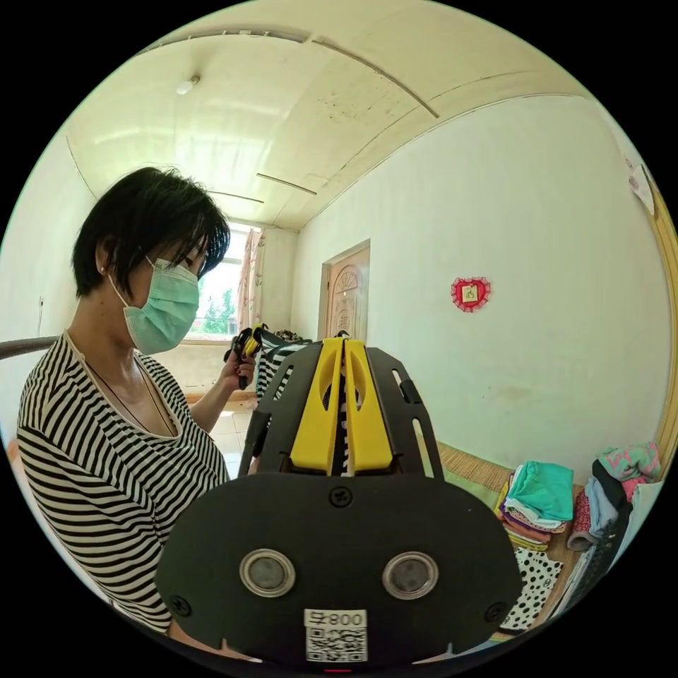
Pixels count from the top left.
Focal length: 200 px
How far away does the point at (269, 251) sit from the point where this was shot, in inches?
124.6 inches
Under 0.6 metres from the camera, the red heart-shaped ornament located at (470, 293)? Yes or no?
No
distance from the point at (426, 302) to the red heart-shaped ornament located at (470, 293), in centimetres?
35.0 centimetres
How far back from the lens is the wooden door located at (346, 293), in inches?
91.0 inches
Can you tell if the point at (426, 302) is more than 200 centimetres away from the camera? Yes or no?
No
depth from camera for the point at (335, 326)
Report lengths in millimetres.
2516 millimetres
